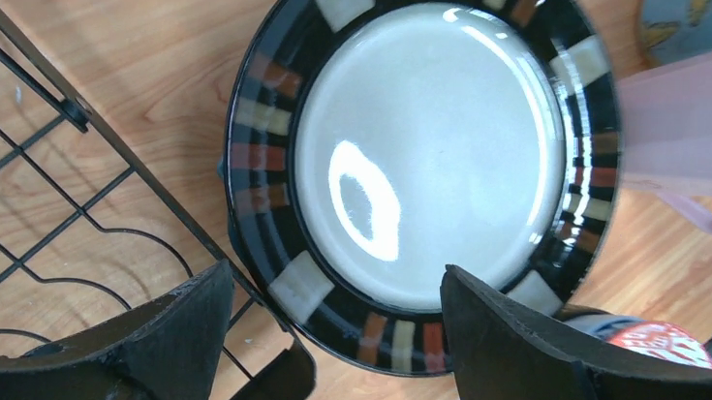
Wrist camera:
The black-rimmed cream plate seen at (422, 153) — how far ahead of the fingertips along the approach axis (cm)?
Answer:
roughly 8.8 cm
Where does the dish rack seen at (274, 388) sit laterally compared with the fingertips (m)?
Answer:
left: 0.032 m
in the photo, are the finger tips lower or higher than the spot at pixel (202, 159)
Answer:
lower
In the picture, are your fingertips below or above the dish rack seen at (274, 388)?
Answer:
above
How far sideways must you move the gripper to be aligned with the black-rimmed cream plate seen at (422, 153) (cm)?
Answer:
right: 4.5 cm
